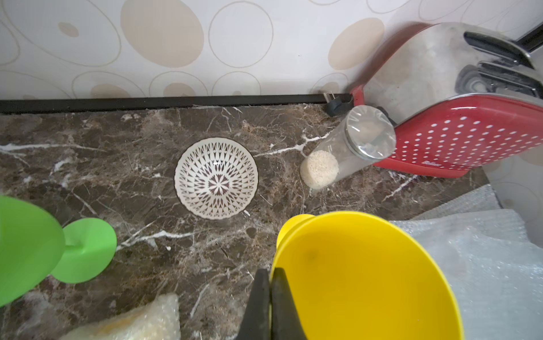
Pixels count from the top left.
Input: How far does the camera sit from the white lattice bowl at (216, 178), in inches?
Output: About 12.1 inches.
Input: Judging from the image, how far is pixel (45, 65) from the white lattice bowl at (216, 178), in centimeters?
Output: About 28.1 centimeters.
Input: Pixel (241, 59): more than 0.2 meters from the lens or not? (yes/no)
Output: Yes.
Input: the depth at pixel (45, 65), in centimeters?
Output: About 26.8 centimeters.
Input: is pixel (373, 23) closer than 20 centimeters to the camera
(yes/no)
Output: No.
